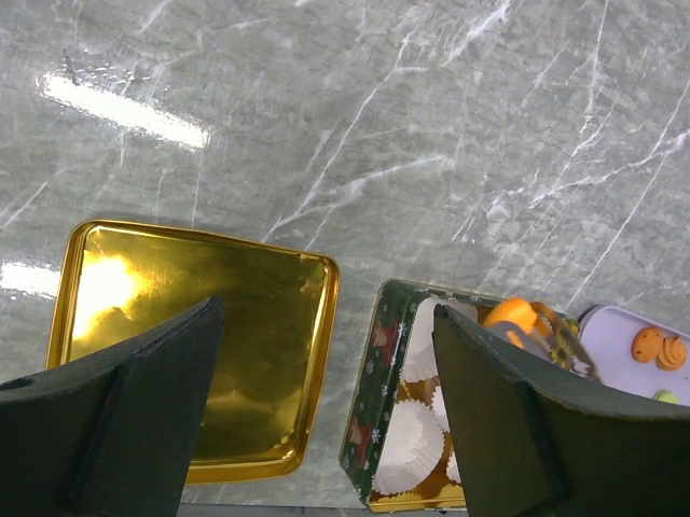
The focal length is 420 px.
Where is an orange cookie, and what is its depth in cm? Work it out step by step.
Position in the image: (648, 344)
Edge pixels: (647, 327), (647, 361)
Apparent size = 361 - 327 = 34 px
Real size: about 3.9 cm
Distance = focal length * real size / apparent size = 420 * 3.9 / 34 = 48.2 cm
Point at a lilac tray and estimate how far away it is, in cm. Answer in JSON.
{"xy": [609, 327], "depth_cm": 44.8}
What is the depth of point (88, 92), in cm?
24.9
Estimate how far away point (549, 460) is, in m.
0.066
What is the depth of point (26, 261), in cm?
25.0
